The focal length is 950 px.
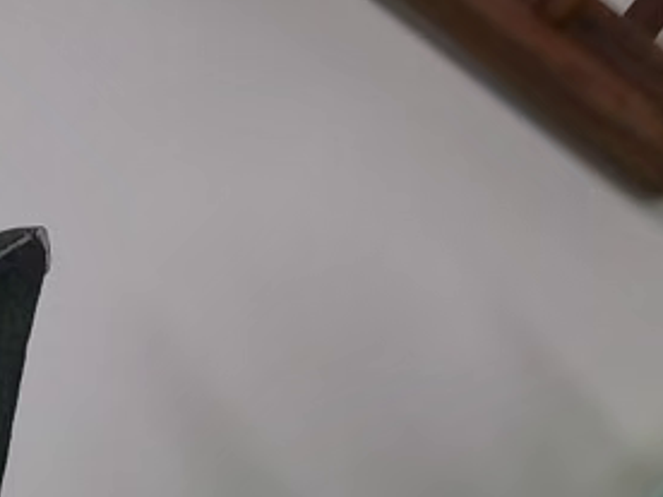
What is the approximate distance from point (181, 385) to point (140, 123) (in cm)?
6.3

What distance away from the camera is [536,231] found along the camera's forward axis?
226mm

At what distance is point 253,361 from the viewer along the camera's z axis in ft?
0.685

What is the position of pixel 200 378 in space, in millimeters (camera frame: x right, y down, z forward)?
(-28, 27, 206)

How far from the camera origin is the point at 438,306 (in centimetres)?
21.8

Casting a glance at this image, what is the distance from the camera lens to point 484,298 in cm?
21.9

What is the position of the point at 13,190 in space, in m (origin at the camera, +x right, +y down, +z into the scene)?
(-0.073, -0.013, 0.214)

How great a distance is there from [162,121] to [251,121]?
0.021 metres

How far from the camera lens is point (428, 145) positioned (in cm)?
23.0

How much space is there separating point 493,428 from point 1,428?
139 millimetres

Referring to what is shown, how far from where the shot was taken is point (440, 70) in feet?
0.774

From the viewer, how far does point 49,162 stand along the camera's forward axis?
21.7 centimetres

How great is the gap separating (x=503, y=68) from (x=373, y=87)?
0.104ft

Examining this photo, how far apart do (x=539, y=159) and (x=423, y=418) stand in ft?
0.227

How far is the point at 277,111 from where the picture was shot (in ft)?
0.748

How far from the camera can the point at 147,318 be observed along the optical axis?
0.685 ft

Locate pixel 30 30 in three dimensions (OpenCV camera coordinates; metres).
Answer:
(-0.074, -0.054, 0.227)

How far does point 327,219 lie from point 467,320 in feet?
0.127
